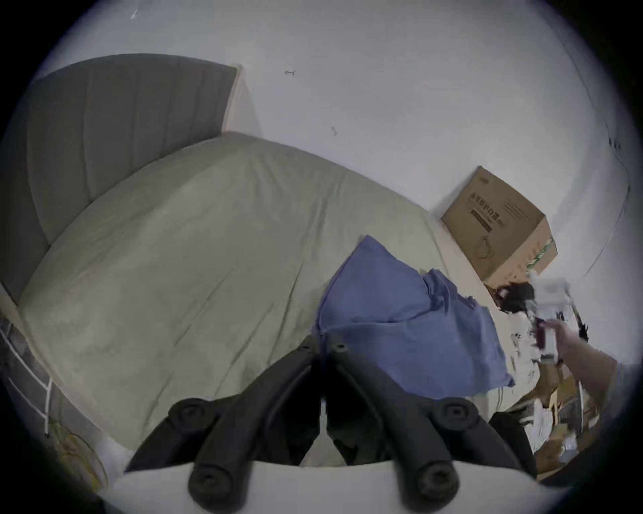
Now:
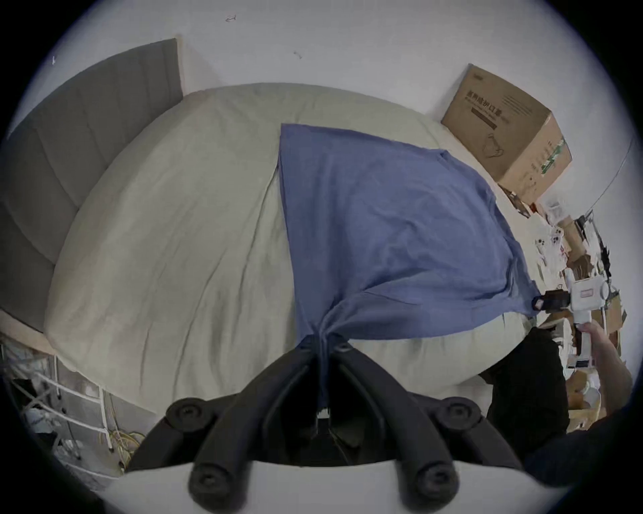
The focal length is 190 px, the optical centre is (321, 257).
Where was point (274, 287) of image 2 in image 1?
hidden
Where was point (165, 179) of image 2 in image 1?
[194, 224]
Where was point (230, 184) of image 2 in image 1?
[261, 260]
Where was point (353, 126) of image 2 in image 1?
[371, 222]
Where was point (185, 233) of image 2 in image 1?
[210, 298]
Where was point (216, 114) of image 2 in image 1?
[252, 169]
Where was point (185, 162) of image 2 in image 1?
[217, 214]
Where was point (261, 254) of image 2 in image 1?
[285, 343]
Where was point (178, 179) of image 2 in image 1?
[208, 232]
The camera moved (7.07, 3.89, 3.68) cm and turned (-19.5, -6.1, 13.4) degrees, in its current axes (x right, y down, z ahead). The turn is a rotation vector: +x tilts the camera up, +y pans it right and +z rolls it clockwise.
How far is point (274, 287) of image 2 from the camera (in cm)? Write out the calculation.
Match in image 1: hidden, so can't triangulate
Depth by eye ≈ 21.0 cm
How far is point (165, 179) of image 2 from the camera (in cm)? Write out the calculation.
Match in image 1: (194, 224)
Lens distortion: too large to triangulate
Depth by eye ≈ 26.3 cm
